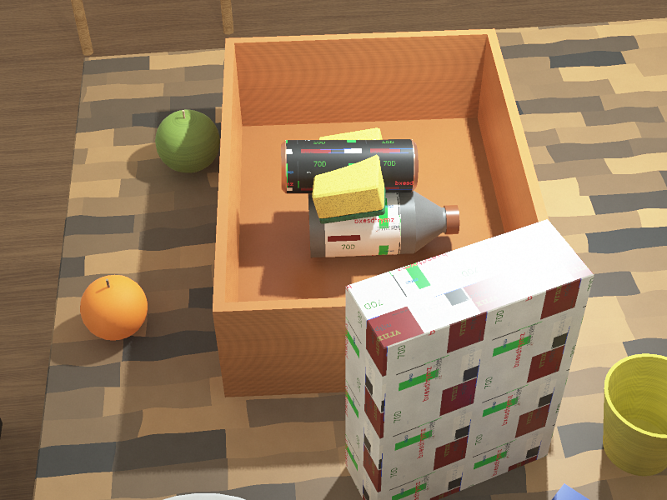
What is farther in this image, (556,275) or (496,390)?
(496,390)

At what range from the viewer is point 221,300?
0.844m

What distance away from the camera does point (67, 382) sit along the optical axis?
0.934 m

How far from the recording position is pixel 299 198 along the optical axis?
1102 millimetres

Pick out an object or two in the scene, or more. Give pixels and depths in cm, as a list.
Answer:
- box [460,363]: 71.4 cm
- bottle [384,231]: 99.6 cm

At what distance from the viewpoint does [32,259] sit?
2145 mm

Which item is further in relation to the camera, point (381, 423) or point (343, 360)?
point (343, 360)

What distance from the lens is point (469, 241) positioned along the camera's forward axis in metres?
1.054

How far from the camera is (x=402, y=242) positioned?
3.290 ft

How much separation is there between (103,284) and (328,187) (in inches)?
9.09

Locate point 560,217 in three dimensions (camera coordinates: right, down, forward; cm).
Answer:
(24.5, -3.5, 108.1)

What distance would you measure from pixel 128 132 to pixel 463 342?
24.71 inches

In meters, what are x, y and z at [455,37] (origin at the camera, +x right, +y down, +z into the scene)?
(0.136, -0.236, 1.115)

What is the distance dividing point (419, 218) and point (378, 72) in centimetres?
22.8

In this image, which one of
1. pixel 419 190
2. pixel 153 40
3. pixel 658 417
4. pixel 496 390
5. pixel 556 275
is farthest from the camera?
pixel 153 40

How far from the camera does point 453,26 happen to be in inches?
108.17

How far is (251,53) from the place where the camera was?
1118mm

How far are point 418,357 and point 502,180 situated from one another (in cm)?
42.2
